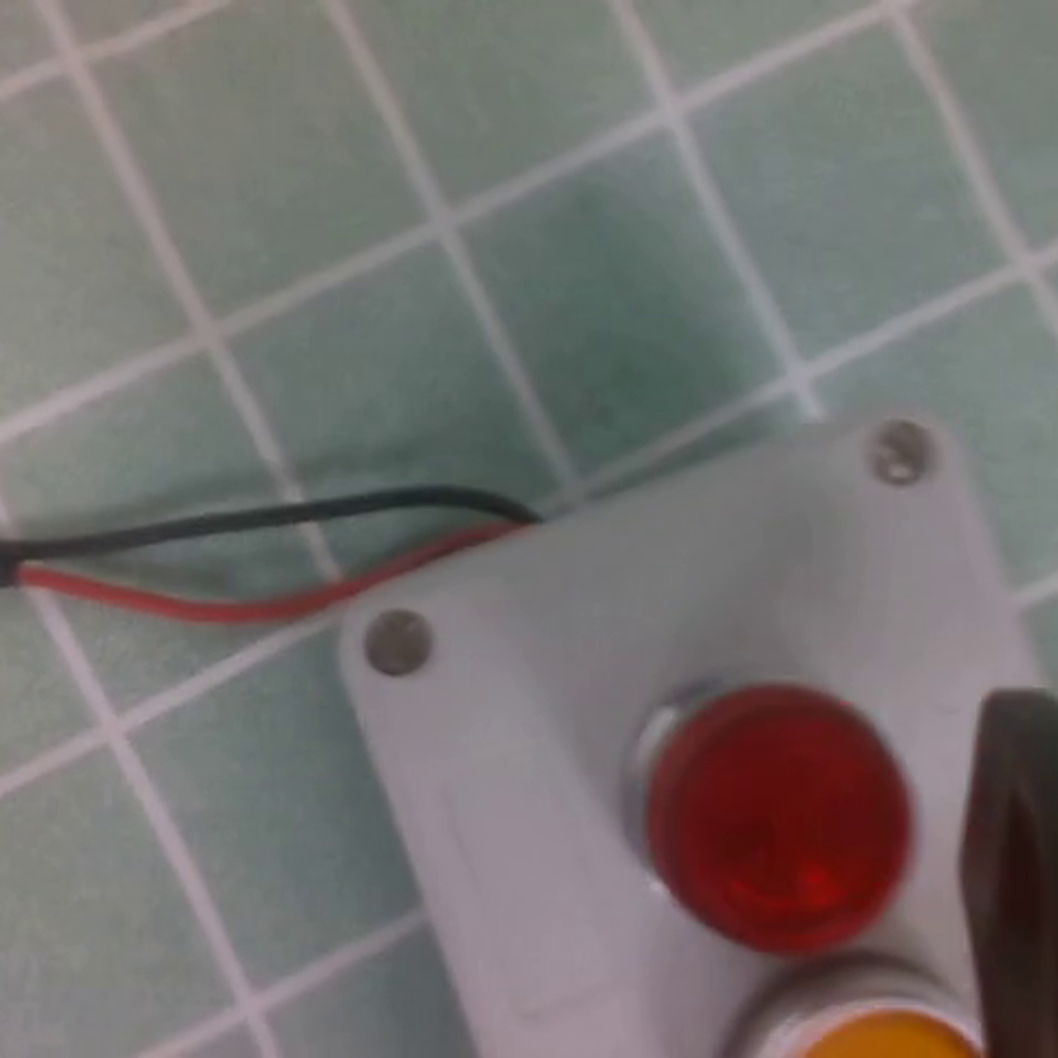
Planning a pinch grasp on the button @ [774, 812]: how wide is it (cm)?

2.9

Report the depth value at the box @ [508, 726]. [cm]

14.2

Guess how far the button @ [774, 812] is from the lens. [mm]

127

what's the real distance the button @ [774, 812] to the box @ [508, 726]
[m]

0.030

